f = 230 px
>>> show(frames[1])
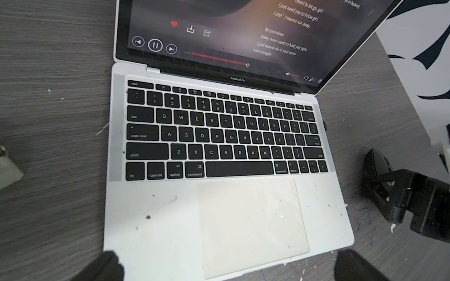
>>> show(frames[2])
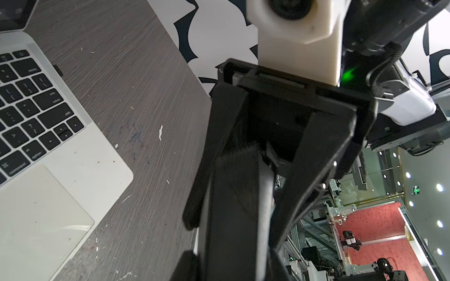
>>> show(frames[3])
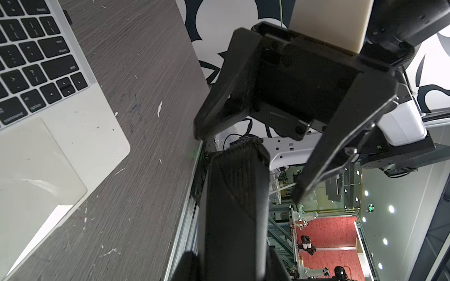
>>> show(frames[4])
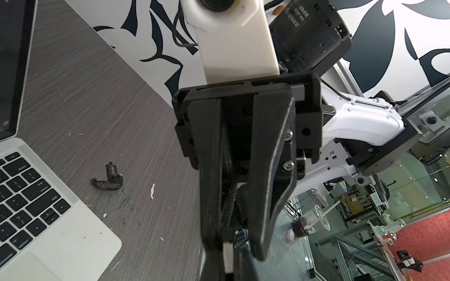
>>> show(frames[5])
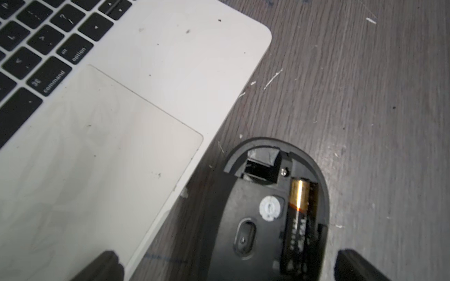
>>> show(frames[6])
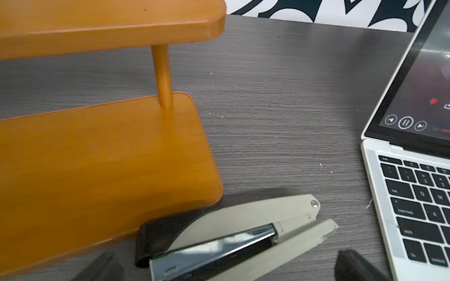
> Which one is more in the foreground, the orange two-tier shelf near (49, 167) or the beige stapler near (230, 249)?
The beige stapler.
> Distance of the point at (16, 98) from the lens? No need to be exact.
0.24 m.
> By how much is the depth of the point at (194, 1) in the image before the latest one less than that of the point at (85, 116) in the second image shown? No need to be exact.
0.14 m.
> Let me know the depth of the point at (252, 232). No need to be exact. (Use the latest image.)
0.17 m.
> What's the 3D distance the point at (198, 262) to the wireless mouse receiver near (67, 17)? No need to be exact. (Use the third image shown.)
0.29 m.
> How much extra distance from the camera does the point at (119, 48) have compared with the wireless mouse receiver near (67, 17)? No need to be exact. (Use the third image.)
0.08 m.
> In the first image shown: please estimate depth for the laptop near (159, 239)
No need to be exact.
0.21 m.
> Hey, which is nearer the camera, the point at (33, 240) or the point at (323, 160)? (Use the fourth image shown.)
The point at (33, 240).
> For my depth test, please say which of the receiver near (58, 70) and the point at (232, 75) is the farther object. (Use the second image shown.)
The receiver near (58, 70).
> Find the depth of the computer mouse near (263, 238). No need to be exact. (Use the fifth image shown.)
0.10 m.
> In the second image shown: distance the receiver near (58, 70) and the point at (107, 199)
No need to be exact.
0.17 m.
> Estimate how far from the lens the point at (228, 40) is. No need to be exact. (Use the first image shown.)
0.26 m.
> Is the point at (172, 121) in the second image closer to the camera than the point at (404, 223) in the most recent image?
Nope.
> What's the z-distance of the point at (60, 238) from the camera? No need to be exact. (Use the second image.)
0.24 m.
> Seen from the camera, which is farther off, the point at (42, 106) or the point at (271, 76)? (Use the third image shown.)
The point at (42, 106).
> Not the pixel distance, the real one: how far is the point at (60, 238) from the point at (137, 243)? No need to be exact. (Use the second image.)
0.11 m.
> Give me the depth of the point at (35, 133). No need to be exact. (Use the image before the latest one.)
0.13 m.
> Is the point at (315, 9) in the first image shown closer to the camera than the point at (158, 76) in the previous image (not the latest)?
Nope.
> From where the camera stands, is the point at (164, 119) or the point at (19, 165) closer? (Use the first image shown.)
The point at (19, 165).
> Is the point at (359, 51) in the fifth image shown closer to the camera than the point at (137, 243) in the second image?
Yep.
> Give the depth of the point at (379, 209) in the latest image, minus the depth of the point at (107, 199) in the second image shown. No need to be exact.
-0.07 m.
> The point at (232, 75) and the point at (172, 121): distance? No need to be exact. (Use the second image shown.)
0.36 m.
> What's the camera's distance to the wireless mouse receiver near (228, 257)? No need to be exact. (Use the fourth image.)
0.09 m.
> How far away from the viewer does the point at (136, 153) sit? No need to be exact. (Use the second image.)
0.38 m.
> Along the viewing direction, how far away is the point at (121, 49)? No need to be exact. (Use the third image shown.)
0.34 m.
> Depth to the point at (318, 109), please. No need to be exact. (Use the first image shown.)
0.38 m.
